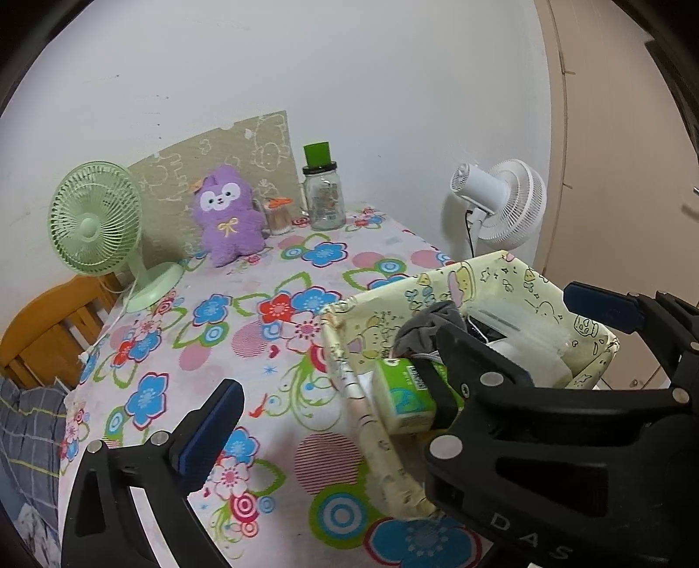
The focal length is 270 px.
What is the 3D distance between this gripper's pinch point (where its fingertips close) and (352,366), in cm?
2.8

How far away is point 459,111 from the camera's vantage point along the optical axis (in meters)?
0.629

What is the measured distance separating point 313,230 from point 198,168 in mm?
326

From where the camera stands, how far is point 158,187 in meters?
0.474

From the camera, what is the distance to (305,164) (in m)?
0.597

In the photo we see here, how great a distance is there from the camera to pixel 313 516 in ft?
0.536

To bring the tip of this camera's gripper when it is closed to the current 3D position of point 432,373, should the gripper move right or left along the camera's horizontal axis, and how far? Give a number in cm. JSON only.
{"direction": "right", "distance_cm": 5.7}

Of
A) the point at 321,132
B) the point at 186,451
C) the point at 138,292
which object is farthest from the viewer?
the point at 321,132

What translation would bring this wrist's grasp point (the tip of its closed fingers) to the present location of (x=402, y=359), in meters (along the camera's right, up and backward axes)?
(0.037, -0.005, -0.061)

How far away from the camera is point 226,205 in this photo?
19.01 inches

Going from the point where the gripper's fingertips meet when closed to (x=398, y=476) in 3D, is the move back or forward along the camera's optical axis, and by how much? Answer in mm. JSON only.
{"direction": "back", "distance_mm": 27}

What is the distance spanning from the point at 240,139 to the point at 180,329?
1.461 ft

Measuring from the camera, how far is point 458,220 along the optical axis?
0.868 meters

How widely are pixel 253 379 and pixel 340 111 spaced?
630 mm

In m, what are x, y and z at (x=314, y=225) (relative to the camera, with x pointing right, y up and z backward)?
(-0.083, 0.173, -0.559)

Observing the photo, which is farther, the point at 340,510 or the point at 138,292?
the point at 138,292

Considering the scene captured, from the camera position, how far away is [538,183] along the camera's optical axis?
0.542 m

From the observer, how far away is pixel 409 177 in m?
0.714

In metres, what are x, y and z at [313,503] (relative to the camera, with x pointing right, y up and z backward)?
(-0.032, -0.160, -0.173)

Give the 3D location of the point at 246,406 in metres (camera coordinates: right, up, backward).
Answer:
(-0.111, -0.106, -0.252)

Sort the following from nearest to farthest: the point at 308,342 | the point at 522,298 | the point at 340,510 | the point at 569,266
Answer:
the point at 340,510 < the point at 522,298 < the point at 308,342 < the point at 569,266

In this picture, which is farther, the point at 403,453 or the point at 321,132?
the point at 321,132

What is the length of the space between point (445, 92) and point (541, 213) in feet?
1.484

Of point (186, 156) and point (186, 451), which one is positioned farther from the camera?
point (186, 156)

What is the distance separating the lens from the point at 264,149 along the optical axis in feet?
1.761

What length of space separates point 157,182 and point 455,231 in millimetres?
939

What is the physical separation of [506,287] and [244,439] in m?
0.302
